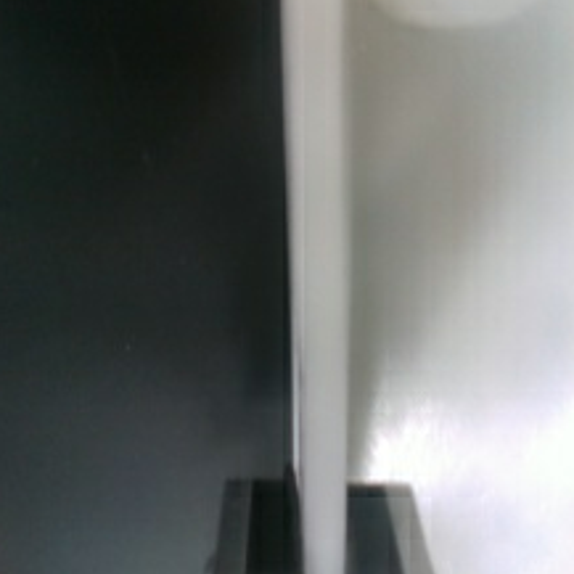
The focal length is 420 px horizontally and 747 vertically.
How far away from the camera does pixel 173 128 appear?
85 mm

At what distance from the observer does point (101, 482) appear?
0.322ft

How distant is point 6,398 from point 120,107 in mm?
46

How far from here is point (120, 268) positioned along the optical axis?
0.293ft

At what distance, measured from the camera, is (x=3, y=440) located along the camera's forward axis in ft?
0.31

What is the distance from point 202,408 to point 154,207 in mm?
28

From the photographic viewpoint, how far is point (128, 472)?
3.85 inches

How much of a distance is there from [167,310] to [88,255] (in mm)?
17

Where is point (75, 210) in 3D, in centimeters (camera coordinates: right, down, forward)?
(-4.4, -0.9, 8.6)

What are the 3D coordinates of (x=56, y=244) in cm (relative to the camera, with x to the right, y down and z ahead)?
(-4.8, -0.5, 8.7)

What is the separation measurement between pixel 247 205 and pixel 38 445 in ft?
0.19

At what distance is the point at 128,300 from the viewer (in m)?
0.09

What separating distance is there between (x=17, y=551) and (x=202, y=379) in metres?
0.05

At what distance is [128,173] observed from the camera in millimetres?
86

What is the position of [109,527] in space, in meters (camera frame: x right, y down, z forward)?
(-0.042, 0.032, 0.100)

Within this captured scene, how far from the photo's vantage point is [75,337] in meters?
0.09

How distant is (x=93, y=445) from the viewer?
0.316 feet
